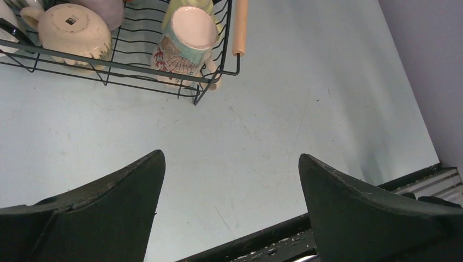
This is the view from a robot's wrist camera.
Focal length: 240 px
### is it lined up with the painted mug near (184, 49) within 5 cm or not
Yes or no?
No.

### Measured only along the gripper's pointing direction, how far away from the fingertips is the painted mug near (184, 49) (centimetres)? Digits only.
23.4

